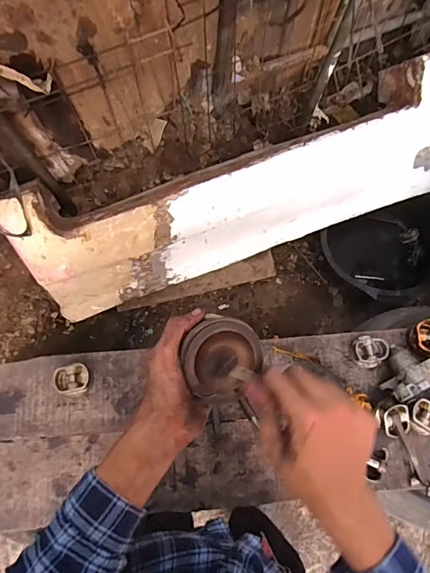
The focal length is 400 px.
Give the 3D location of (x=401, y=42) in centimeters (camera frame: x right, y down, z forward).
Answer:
(69.9, -91.1, 153.3)

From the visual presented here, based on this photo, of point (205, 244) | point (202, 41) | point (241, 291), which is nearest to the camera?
point (202, 41)

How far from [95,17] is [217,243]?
645 millimetres

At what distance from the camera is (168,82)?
3.716ft

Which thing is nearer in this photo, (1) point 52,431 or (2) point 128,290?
(1) point 52,431

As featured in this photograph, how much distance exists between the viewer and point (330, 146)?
1.206 m

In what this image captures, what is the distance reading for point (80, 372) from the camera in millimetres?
855

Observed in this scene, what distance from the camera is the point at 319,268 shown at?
4.884 ft

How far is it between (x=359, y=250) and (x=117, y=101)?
0.974 meters

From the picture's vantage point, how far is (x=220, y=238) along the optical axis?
127.0 cm

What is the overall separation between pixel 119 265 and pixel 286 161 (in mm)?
584

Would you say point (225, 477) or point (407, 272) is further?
point (407, 272)

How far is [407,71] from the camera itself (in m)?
1.239

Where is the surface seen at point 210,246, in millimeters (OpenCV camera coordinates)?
(-13, -124, 1278)

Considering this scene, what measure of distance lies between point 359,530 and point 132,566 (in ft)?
0.795

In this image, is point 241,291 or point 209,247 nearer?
point 209,247

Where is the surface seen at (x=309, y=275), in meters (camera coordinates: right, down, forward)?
(0.349, -0.040, 1.484)

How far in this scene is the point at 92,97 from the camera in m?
1.034

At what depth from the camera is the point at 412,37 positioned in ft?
4.966

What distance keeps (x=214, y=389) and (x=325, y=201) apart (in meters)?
1.104

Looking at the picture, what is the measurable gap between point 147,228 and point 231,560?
89.8 centimetres

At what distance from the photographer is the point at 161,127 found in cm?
125.7

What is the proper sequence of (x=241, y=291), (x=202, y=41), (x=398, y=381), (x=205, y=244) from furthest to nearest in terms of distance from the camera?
(x=241, y=291), (x=205, y=244), (x=202, y=41), (x=398, y=381)
